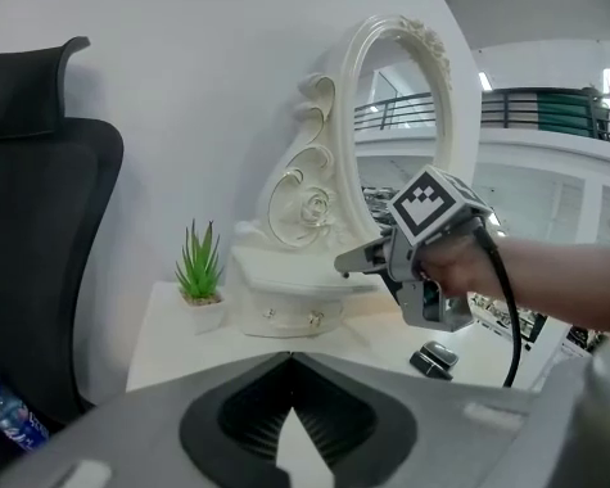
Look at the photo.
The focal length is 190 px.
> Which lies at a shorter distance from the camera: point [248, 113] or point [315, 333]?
Point [315, 333], by the look of it.
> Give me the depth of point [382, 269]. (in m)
0.231 m, roughly.
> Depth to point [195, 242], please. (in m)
0.201 m.
